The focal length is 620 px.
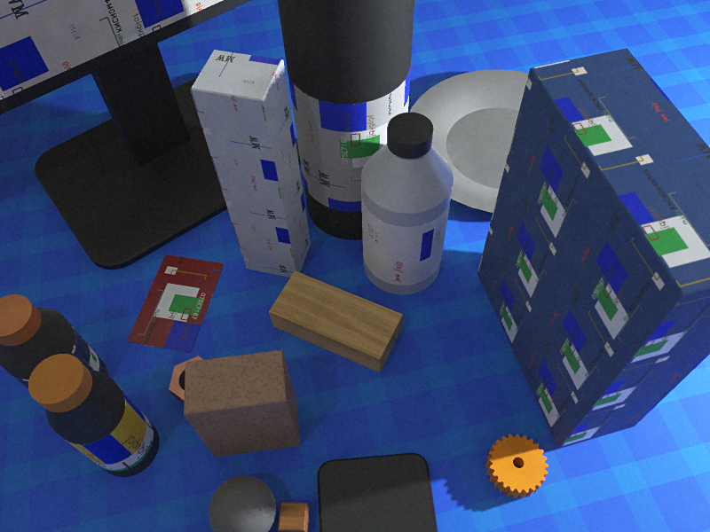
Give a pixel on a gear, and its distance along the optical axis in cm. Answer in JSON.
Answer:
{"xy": [512, 474], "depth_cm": 41.2}

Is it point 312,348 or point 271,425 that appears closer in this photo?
point 271,425

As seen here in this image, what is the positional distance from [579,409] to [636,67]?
0.672 feet

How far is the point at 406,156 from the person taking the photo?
0.40 metres

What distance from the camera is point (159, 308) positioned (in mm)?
508

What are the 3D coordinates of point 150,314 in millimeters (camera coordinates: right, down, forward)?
(-168, 40, 505)

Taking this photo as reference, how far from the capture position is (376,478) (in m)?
0.42

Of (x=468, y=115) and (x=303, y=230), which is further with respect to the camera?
(x=468, y=115)

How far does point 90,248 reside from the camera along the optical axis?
533 millimetres

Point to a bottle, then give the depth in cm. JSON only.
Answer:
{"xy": [94, 415], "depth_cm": 35.9}

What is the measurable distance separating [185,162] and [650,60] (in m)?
0.50

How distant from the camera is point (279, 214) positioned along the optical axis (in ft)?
1.47

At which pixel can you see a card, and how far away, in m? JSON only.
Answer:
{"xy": [177, 303], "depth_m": 0.510}

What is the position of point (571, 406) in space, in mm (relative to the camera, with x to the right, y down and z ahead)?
(139, 91, 397)

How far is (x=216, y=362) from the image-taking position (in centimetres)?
38.5

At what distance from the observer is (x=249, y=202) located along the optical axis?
1.465 ft

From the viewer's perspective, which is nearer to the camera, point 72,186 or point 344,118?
point 344,118

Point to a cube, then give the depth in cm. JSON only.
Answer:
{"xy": [293, 517], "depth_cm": 39.9}

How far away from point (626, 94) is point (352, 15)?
0.16 meters

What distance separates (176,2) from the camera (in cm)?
48.5

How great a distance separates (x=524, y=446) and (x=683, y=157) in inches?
8.62
